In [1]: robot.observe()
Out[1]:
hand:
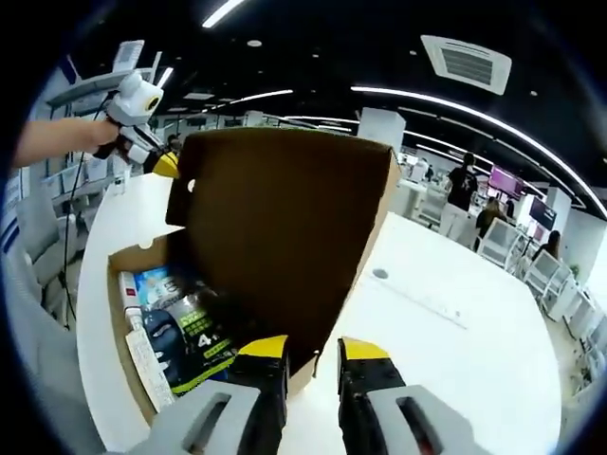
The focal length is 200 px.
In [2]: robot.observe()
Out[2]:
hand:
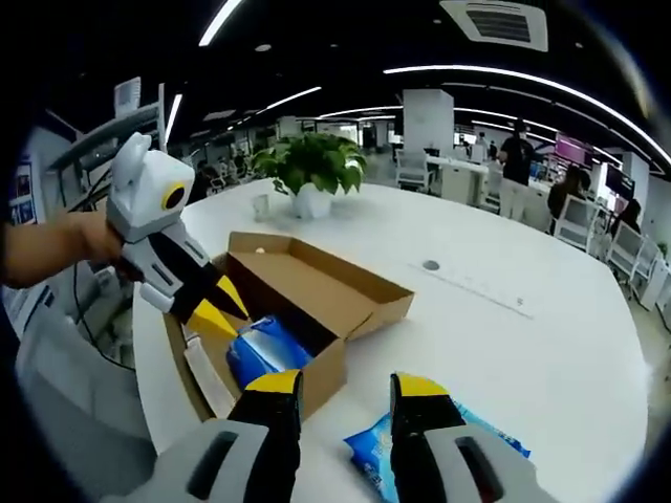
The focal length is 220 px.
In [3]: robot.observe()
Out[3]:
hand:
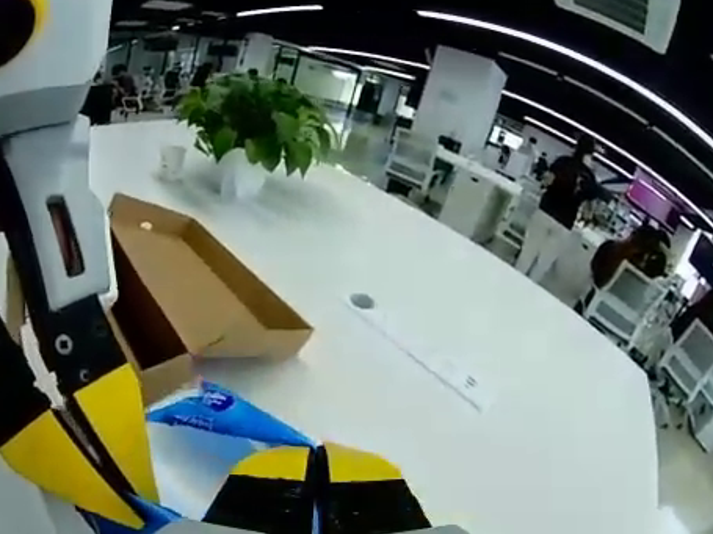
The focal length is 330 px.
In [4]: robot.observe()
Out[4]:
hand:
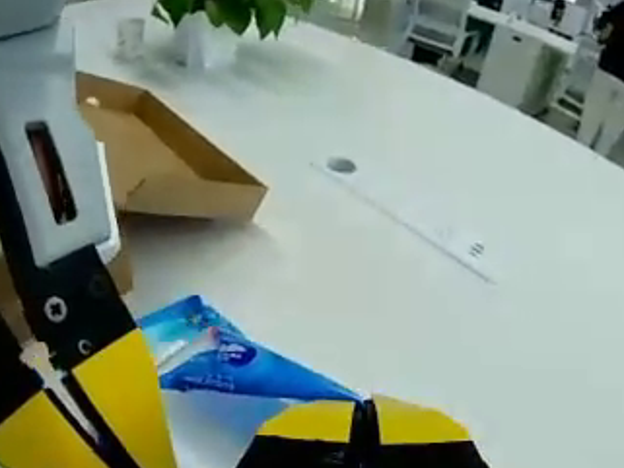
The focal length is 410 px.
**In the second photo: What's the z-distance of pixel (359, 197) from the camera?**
About 3.1 feet.

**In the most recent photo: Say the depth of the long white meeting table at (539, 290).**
About 1.3 feet.

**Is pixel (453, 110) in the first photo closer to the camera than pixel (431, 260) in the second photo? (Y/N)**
N.

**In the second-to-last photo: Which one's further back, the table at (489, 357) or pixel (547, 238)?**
Pixel (547, 238).

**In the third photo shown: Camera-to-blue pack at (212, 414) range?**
About 0.4 feet.

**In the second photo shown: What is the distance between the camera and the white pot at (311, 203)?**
About 2.3 feet.

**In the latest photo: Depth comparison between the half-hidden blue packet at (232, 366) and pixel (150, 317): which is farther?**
Pixel (150, 317).

